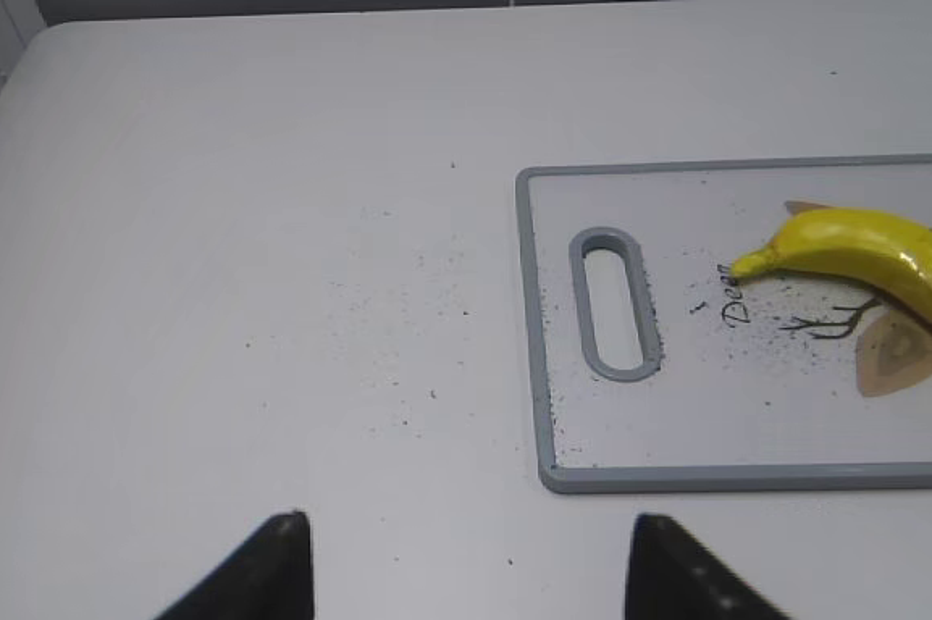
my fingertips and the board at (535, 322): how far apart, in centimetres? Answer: 31.4 centimetres, roughly.
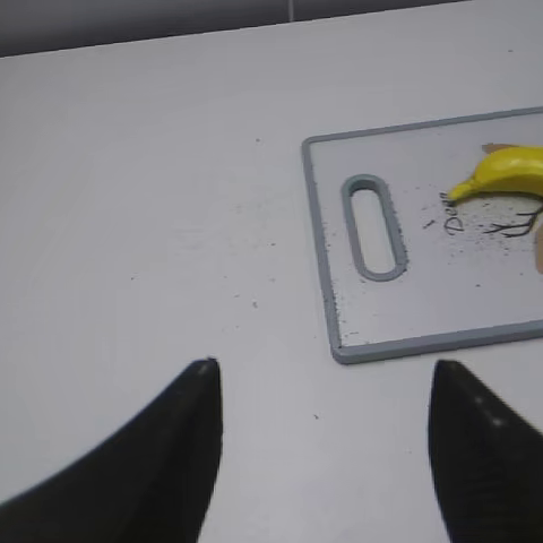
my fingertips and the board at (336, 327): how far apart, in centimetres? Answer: 26.9 centimetres, roughly.
